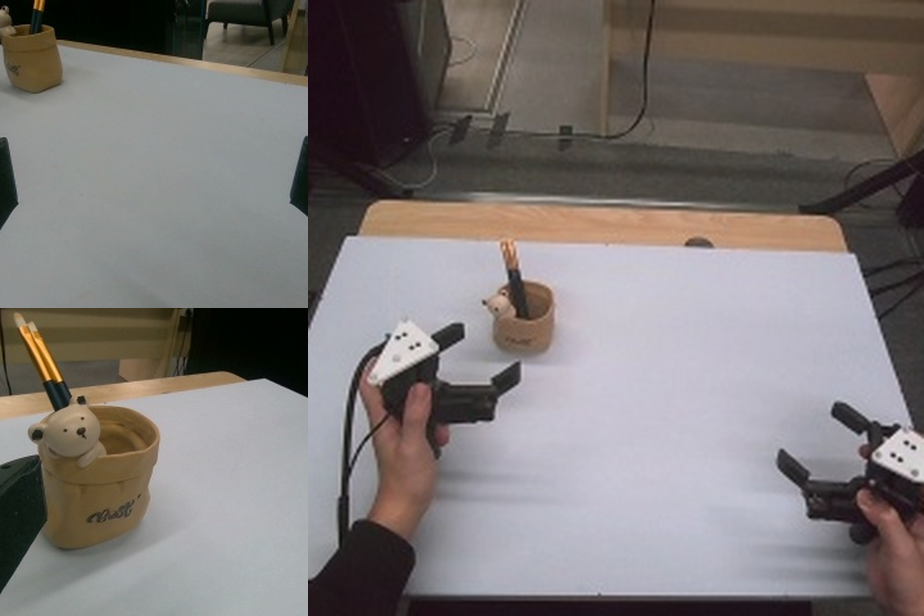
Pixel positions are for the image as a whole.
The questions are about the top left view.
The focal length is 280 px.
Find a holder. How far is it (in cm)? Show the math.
Location: (32, 58)
Opposite edges: (4, 63), (58, 52)
Size in pixels = √((58 − 4)² + (63 − 52)²) = 55 px
Real size ≈ 7.6 cm
Distance from the camera = focal length × real size / size in pixels = 280 × 7.6 / 55 = 38.7 cm
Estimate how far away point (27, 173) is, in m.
0.244
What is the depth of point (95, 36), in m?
1.425
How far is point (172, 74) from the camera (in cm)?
42.3
